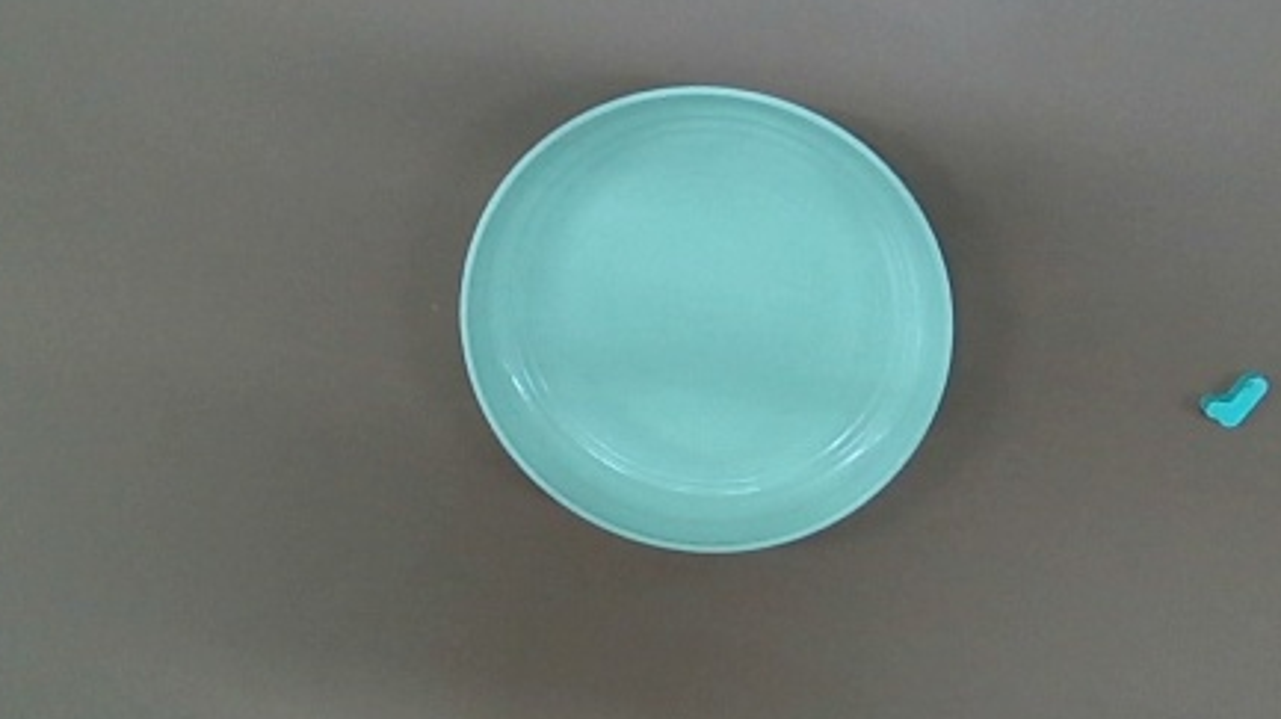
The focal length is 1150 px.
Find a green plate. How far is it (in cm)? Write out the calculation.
Position in the image: (708, 323)
Edge pixels: (462, 319), (951, 319)
Size in the image = 951 − 462 = 489 px
Physical size ≈ 19.5 cm
Depth = focal length × physical size ÷ size in the image = 1150 × 19.5 ÷ 489 = 45.9 cm
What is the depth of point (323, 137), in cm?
46.6
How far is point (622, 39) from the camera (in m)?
0.446
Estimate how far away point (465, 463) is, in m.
0.510
